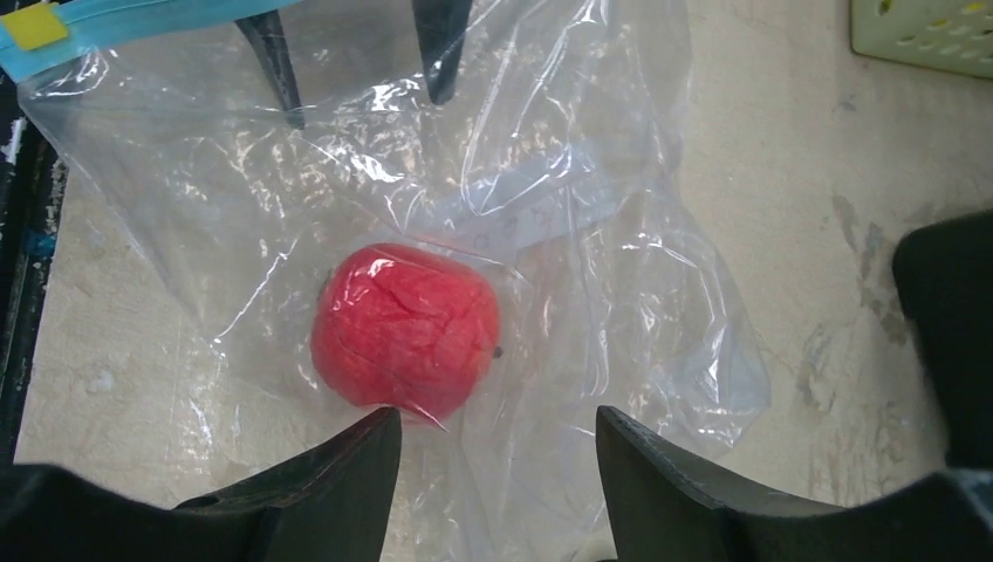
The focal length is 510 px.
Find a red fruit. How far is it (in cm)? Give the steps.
Location: (404, 334)
Endpoints: (318, 311), (493, 351)
Apparent span = √((493 − 318)² + (351 − 311)²) = 180 px
Physical span ≈ 6.2 cm
Depth = focal length × physical span ÷ apparent span = 510 × 6.2 ÷ 180 = 17.6 cm
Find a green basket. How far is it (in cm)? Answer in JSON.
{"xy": [932, 34], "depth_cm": 26.1}
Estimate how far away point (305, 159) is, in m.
0.22
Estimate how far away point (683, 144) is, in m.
0.26
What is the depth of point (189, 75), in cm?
21.1
